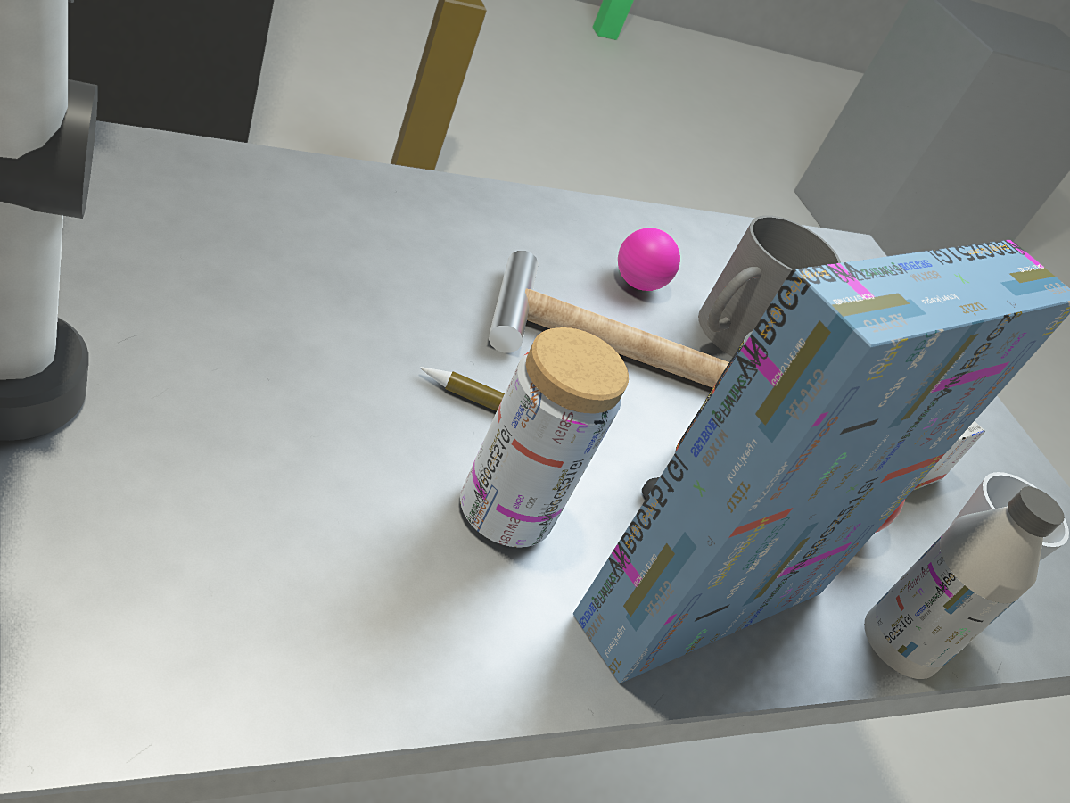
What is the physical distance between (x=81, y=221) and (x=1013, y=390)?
2.574 m

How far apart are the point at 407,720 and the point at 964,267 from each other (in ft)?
1.249

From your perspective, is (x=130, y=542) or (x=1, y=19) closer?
(x=1, y=19)

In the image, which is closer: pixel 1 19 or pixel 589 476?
pixel 1 19

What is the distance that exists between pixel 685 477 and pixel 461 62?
5.639 feet

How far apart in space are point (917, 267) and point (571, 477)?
23.3cm

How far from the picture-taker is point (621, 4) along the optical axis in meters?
3.465

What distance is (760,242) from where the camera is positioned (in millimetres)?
932

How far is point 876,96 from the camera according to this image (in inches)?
112.90

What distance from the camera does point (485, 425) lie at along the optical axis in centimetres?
74.3

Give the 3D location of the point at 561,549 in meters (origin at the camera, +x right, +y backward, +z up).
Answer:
(0.018, -0.683, -0.098)

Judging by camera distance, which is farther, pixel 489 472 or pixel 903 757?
pixel 903 757

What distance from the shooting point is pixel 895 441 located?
1.851 feet

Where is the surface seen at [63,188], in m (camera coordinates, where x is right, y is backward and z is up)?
(-0.227, -0.494, 0.102)

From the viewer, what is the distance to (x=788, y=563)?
0.629 metres

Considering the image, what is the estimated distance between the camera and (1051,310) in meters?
0.546

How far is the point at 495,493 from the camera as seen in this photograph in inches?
25.08
